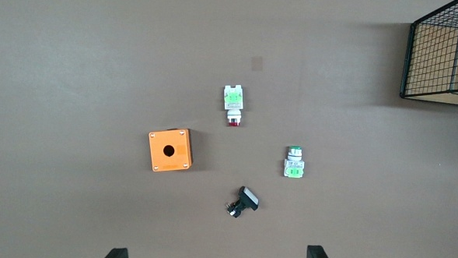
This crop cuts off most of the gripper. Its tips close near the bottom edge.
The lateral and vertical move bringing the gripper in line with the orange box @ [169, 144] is 124 mm left and 16 mm up.
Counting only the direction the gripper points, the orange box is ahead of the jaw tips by 421 mm.
